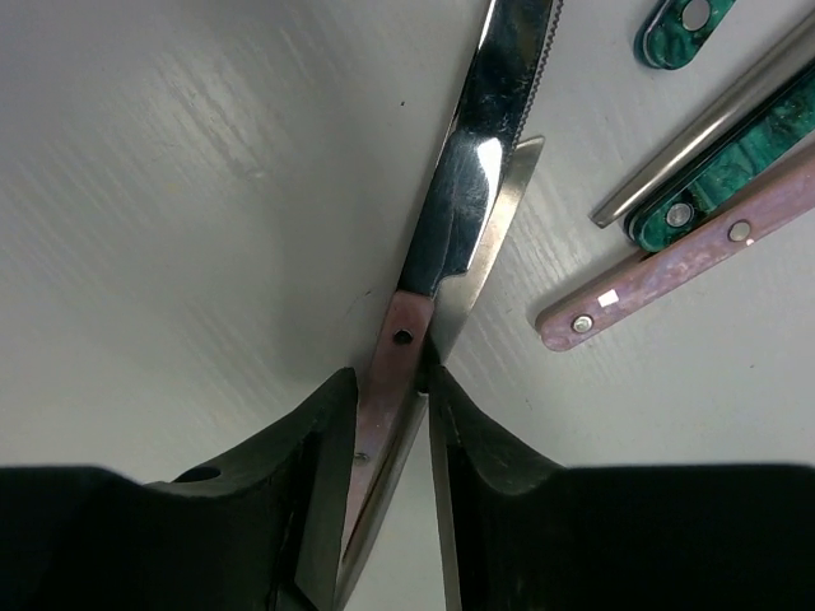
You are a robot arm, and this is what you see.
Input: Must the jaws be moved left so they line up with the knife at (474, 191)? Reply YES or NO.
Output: NO
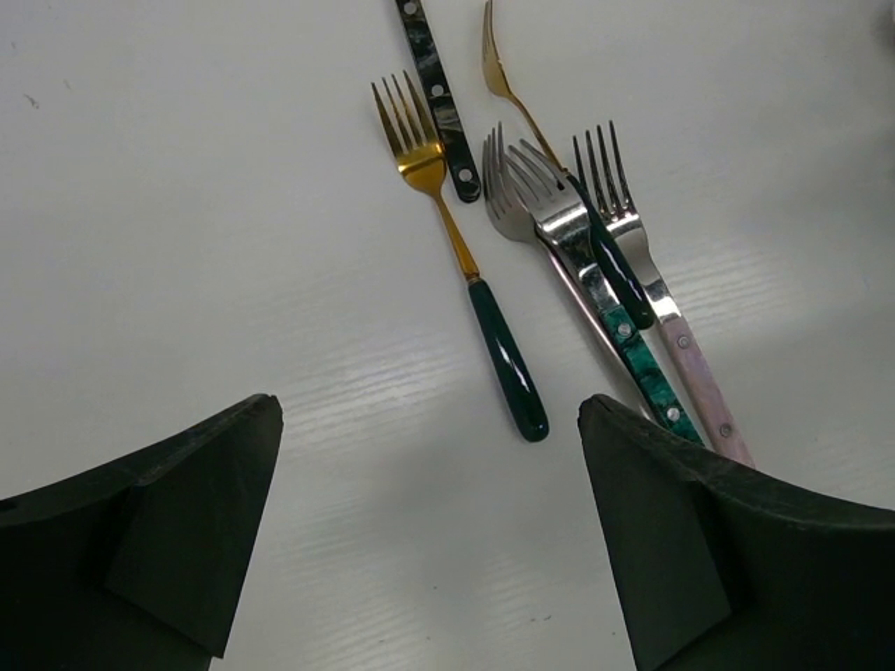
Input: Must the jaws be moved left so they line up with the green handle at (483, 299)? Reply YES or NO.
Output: NO
